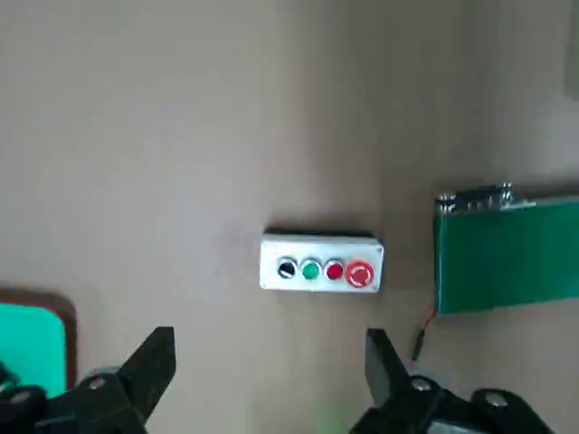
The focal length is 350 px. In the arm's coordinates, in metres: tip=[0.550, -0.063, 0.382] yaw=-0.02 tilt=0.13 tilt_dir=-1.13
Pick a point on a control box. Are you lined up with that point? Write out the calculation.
Control box: at (321, 265)
Going straight down, the gripper lands at: (275, 195)
Offset right in the picture ~ 0.062 m
Offset up in the picture ~ -0.088 m
Picture right, in the arm's axes = (cos(yaw), sin(yaw)) = (cos(-0.02), sin(-0.02)) = (1.000, -0.020)
Picture up, in the arm's axes = (-sin(yaw), cos(yaw)) = (0.020, 1.000)
Move = offset right * picture right + offset up * picture up = 0.062 * (1.000, -0.020) + (-0.088) * (0.020, 1.000) = (0.060, -0.089) m
Goal = tip + move = (0.550, -0.063) + (0.060, -0.089) = (0.610, -0.152) m
Length of the move = sqrt(0.060**2 + (-0.089)**2) = 0.107 m
Lined up (within 0.02 m)? 0.107 >= 0.02, so no
